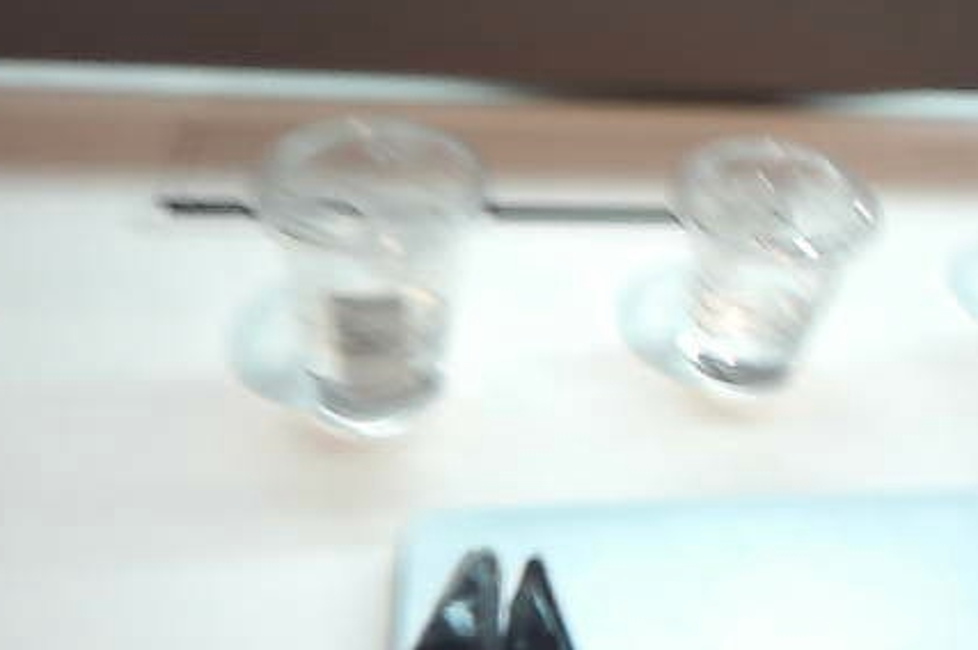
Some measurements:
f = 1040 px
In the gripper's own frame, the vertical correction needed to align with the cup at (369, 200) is 13.8 centimeters down.
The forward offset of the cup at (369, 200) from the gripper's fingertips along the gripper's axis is 31.0 centimeters.
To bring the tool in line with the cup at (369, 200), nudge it left.
